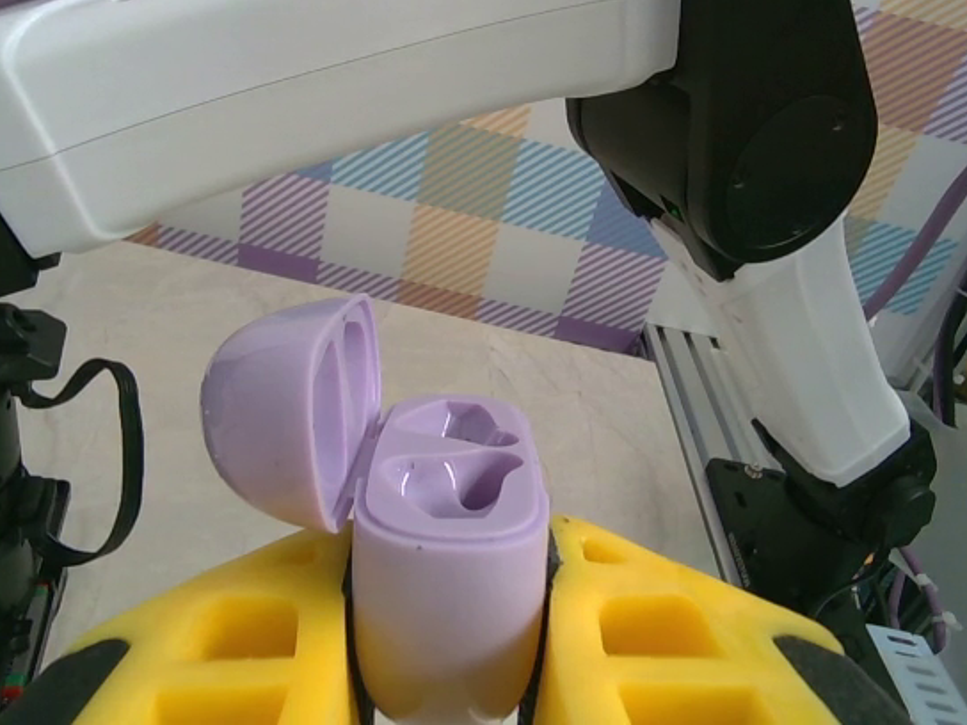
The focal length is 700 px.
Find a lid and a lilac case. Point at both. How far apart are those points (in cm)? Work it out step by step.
Lid: at (294, 386), depth ≈ 7.0 cm
Lilac case: at (439, 480), depth ≈ 7.6 cm
Offset in the image plane ≈ 1.8 cm
Depth offset = 7.6 - 7.0 = 0.6 cm
Straight-line distance = √(offset in the image plane² + depth offset²) = √(1.8² + 0.6²) = 1.9 cm
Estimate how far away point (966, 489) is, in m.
0.60
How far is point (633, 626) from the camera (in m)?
0.07
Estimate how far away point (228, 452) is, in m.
0.07
